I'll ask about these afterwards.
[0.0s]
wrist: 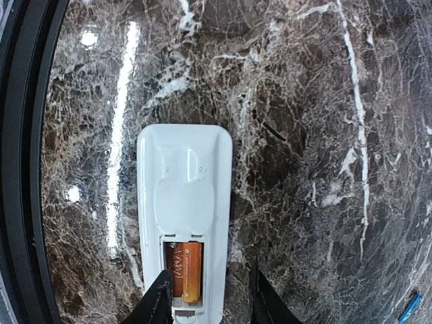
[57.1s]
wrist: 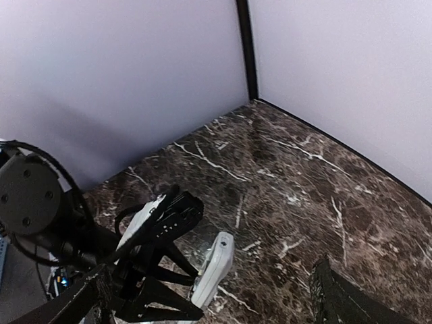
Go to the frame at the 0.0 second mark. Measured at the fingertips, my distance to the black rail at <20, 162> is 14.1 centimeters.
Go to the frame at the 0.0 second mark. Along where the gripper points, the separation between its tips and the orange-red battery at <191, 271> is 1.8 centimeters.
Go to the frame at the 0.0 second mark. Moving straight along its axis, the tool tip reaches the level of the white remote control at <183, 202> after 3.0 centimeters.
